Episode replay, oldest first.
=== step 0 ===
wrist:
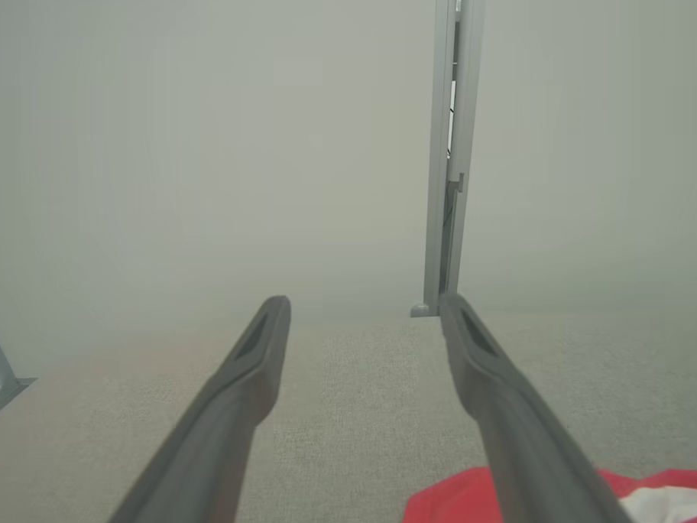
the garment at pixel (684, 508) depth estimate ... 17.7 cm
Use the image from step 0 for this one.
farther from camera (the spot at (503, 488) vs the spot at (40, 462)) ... the spot at (40, 462)
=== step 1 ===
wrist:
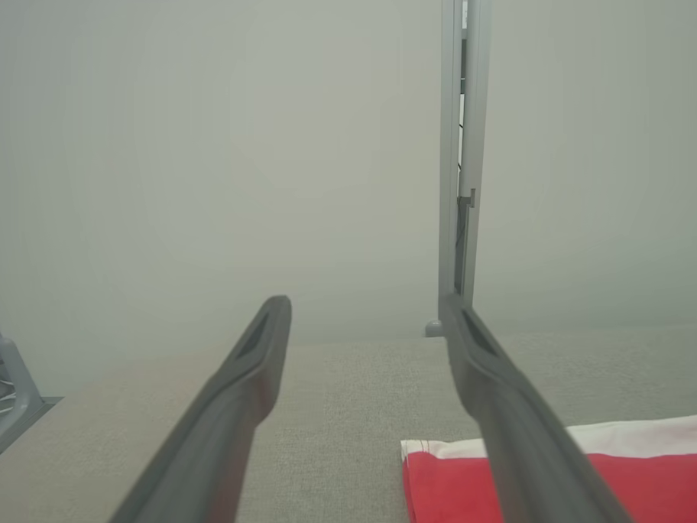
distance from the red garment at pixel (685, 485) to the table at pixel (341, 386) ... 27.9 cm
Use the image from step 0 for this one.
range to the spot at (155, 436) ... 31.0 cm
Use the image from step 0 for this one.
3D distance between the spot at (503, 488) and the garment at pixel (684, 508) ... 20.1 cm
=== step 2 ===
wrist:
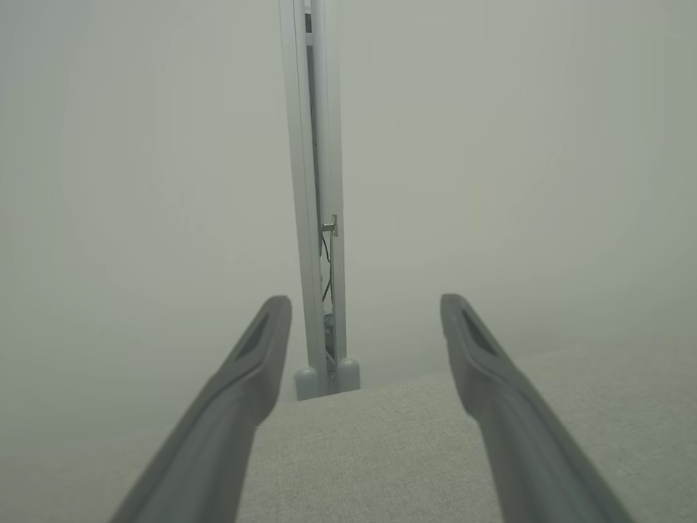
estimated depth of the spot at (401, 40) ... 52.3 cm
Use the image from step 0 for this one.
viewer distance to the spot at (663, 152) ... 61.6 cm
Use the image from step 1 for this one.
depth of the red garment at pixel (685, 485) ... 21.7 cm
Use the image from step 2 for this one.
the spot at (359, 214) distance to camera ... 58.7 cm
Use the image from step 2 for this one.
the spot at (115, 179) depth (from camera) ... 48.9 cm
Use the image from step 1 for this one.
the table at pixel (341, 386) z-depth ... 39.0 cm
